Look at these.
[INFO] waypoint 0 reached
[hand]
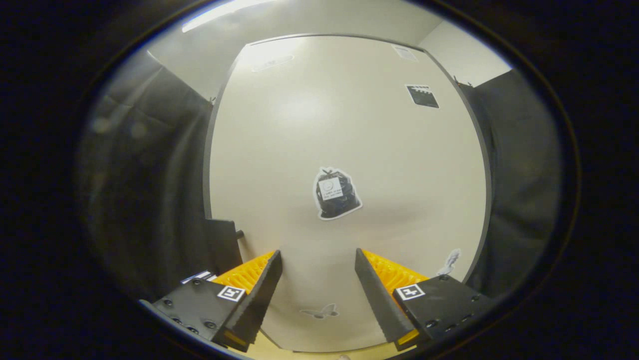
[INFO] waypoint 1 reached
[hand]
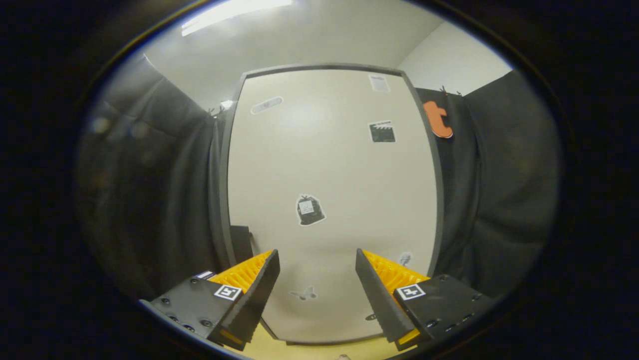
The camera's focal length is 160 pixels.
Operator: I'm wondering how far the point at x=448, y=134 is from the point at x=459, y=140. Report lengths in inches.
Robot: approx. 3.1 in
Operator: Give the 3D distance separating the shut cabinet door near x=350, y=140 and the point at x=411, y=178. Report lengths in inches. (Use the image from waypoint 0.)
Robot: approx. 3.0 in
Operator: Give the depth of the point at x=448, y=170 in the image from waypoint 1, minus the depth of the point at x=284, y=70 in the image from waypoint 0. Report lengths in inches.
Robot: 18.5 in
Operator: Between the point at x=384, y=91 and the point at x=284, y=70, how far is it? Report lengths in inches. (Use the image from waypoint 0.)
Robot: approx. 5.8 in
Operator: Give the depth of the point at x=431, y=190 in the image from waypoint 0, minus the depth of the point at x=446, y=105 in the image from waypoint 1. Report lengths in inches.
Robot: -19.0 in
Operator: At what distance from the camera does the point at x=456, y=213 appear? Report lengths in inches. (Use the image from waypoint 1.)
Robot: approx. 24.9 in
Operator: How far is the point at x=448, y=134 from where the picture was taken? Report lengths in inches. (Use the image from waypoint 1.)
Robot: approx. 25.0 in
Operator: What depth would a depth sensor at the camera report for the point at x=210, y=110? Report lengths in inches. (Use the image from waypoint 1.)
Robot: approx. 34.9 in
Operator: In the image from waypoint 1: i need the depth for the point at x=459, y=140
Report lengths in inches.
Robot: approx. 24.3 in
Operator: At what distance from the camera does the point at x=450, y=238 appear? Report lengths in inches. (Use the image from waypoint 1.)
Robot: approx. 25.3 in
